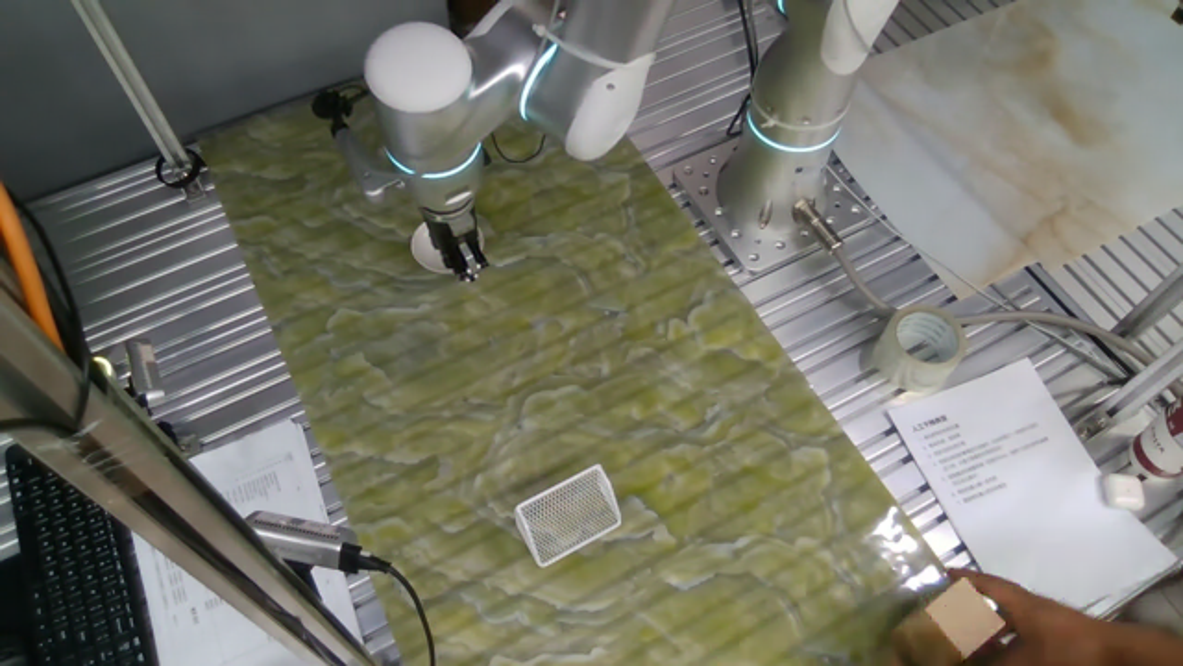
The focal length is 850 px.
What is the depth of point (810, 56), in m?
0.986
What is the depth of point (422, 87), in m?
0.739
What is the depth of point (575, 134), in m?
0.812
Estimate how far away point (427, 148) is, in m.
0.824
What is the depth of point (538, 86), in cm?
81.1
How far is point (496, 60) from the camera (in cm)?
78.6
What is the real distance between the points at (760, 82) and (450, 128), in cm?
45.6
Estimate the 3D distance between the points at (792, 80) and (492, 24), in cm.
40.2
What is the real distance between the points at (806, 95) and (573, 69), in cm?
37.4
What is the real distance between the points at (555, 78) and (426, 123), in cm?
12.8
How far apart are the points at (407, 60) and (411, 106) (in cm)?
4.4
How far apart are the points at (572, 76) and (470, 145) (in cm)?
13.5
